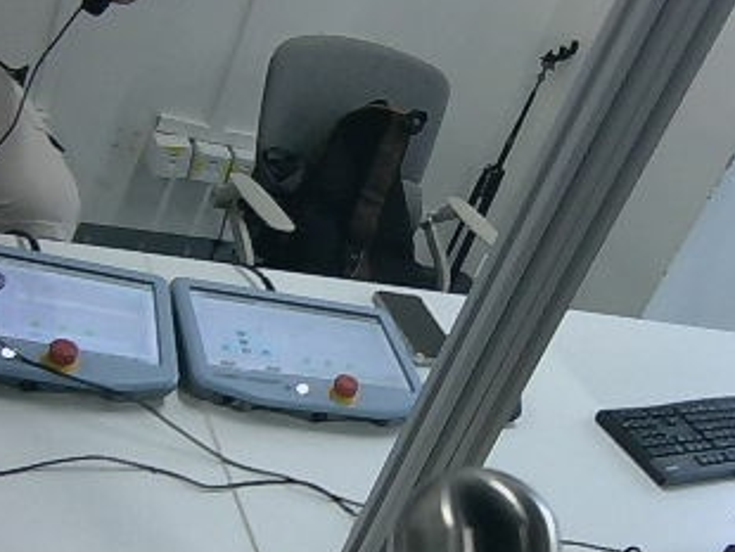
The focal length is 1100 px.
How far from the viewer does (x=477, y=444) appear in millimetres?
769

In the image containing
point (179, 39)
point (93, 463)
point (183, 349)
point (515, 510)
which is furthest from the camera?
point (179, 39)

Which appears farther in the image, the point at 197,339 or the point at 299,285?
the point at 299,285

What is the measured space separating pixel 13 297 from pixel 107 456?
23.0 cm

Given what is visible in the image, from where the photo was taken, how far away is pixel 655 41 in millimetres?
638

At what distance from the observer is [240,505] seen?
108.8 cm

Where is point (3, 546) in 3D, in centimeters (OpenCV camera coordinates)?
(-30.7, 22.9, 93.7)

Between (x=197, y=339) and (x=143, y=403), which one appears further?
(x=197, y=339)

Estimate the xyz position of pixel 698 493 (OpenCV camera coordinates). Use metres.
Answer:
(0.435, 0.287, 1.433)

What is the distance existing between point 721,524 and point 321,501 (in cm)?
56.6

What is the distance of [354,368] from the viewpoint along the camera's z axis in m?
1.330

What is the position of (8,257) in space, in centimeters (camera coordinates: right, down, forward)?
(-40.6, -2.1, 126.4)

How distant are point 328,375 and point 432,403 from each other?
1.847 feet

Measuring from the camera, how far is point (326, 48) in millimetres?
2141

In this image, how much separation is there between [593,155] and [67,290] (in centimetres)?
75.6

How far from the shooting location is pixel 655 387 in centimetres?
166.3

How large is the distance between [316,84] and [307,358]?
960 mm

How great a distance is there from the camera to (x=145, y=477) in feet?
3.526

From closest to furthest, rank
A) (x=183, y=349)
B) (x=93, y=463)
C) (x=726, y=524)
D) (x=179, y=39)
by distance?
(x=93, y=463) → (x=183, y=349) → (x=726, y=524) → (x=179, y=39)

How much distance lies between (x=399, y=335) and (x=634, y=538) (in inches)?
15.59

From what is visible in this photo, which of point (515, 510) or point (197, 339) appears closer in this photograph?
point (515, 510)

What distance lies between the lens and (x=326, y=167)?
7.196ft

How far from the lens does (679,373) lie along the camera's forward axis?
1.748 meters
